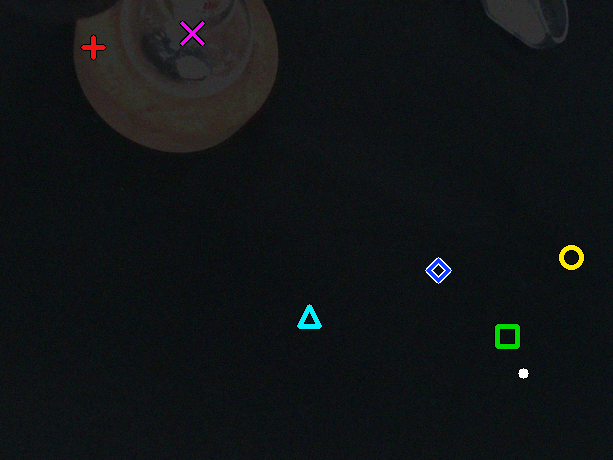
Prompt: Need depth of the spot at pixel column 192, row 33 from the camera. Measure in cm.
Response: 21.7 centimeters

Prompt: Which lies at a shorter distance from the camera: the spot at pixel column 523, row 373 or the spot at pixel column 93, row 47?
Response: The spot at pixel column 93, row 47

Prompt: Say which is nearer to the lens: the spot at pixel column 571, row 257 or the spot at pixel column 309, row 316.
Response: The spot at pixel column 309, row 316

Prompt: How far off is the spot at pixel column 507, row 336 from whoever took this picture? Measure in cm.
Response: 32.4 centimeters

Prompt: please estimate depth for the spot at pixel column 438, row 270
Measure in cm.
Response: 31.0 centimeters

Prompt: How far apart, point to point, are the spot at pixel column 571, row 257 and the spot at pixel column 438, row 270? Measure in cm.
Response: 9.8 centimeters

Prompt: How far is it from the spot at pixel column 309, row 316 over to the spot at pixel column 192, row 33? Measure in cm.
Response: 13.4 centimeters

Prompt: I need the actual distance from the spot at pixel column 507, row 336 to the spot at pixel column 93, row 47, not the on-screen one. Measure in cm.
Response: 25.0 centimeters

